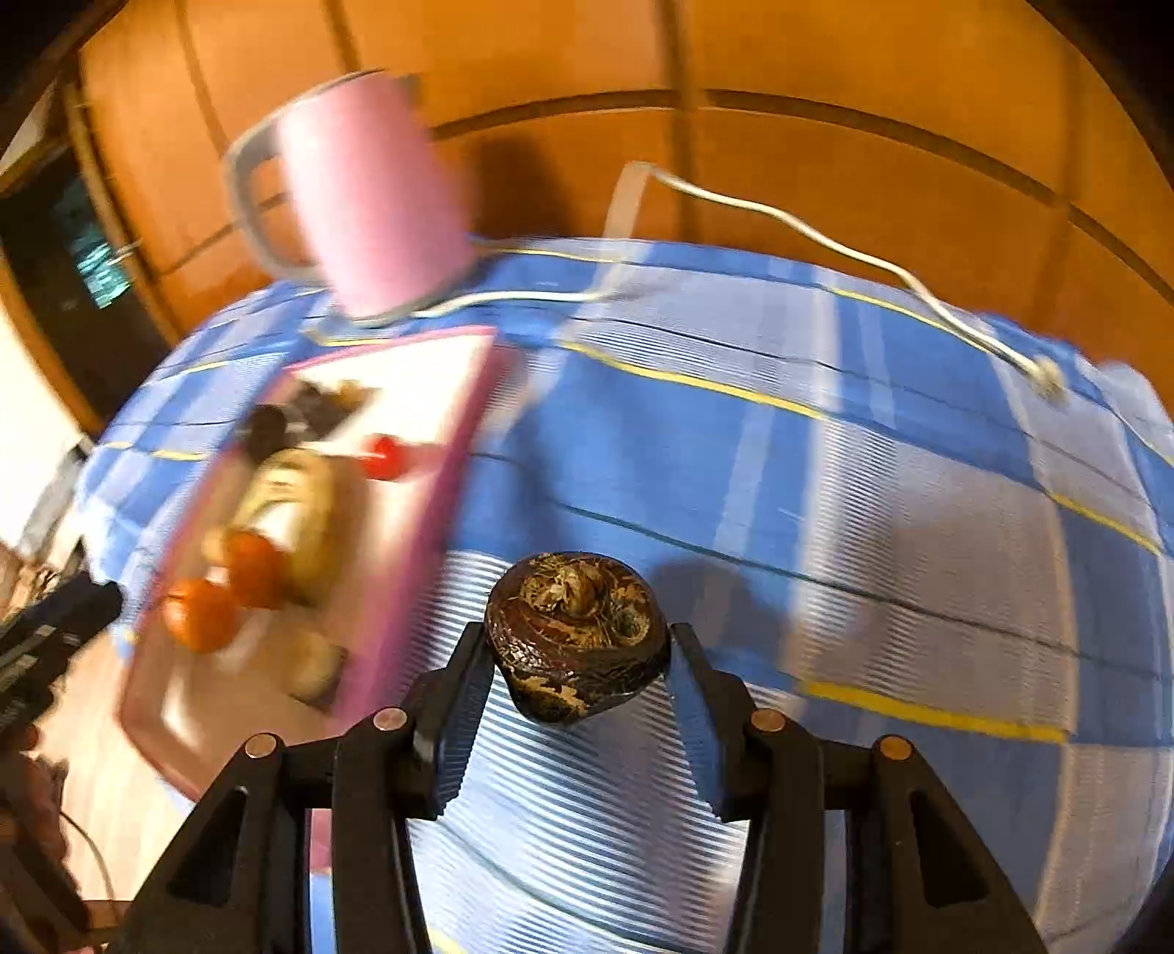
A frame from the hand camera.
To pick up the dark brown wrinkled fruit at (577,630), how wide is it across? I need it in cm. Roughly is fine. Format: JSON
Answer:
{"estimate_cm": 4}
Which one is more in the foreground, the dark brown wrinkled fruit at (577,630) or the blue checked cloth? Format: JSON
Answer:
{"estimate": "dark brown wrinkled fruit"}
